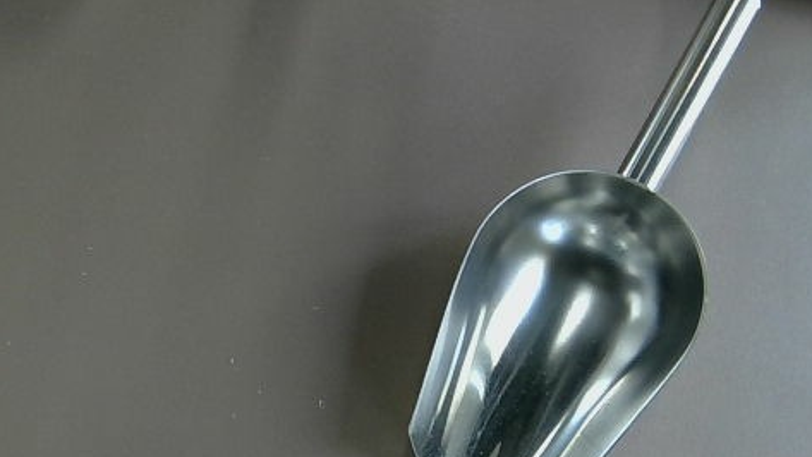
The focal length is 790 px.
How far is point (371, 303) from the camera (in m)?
0.356
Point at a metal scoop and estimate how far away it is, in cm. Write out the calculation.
Location: (575, 304)
Edges: (510, 195), (702, 292)
Apparent size = √((702 − 510)² + (292 − 195)²) = 215 px
True size ≈ 8.5 cm
Distance = focal length × true size / apparent size = 790 × 8.5 / 215 = 31.2 cm
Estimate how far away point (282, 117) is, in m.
0.370
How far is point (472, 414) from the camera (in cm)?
33.3
